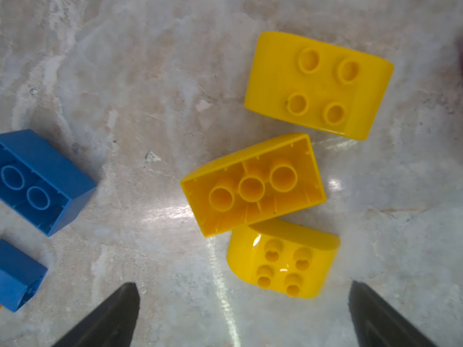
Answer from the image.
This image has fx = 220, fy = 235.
Suppose a coordinate system puts the blue lego @ (25, 173) at a higher x than the small yellow lego brick @ (317, 85). Toward which image side, right or left, does x increase?
left

A lid slides in horizontally and hides the small yellow lego brick @ (317, 85) only after hiding the blue lego @ (25, 173). From which side of the image does it enter: left or right?
left

